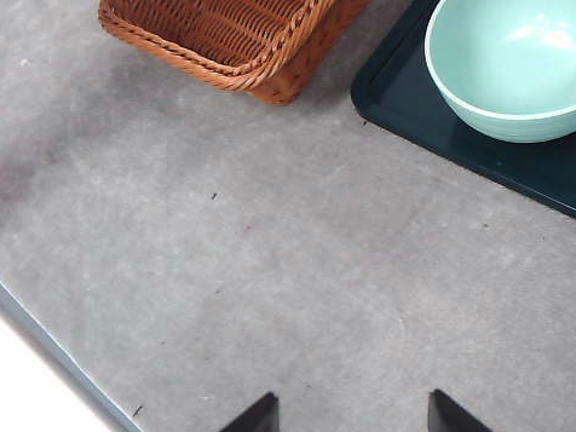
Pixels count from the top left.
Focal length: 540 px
lateral delta fingertips to the bowl at pixel (539, 58)
I need it in meters. No need to be exact. Format: JSON Use signs: + is right. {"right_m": 0.12}
in gripper frame, up/down to the bowl at pixel (539, 58) in meters? No need to be exact. Format: JSON Use signs: + is down. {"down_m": -0.08}
How deep is the bowl at pixel (539, 58) relative to the fingertips, in the gripper's pointing direction in meters? No need to be exact. Format: JSON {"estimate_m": 0.27}
